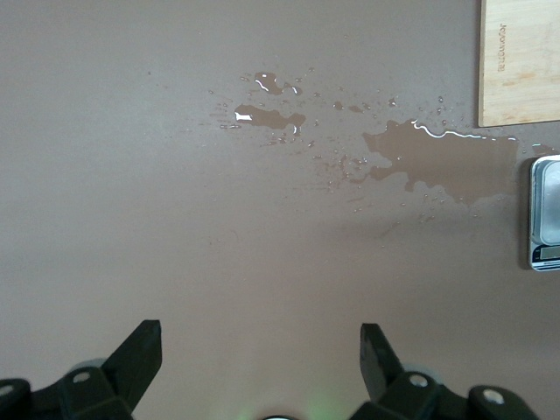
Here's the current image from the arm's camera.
Straight-line distance, the spot at pixel (479, 54) to the spot at pixel (236, 259) in cm? Just the number.

53.8

How far is the spot at pixel (346, 295) from where the picture was taken in cm? Just the number.

64.0

Checking: how far is the spot at pixel (308, 346) from my camera right now in cm? Just the number.

66.4

What depth does the camera see the spot at pixel (320, 253) at in cm? Just the number.

62.4

Estimate the true distance between the spot at pixel (320, 253) and the spot at pixel (264, 43). Give it in cm. Just the number.

37.2

What is the depth value of the spot at pixel (236, 259) in cm? Just the number.

63.1

